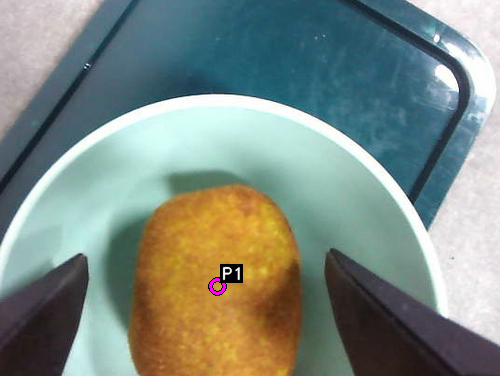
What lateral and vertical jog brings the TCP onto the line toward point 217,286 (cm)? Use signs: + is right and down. [0.1, 0.5]
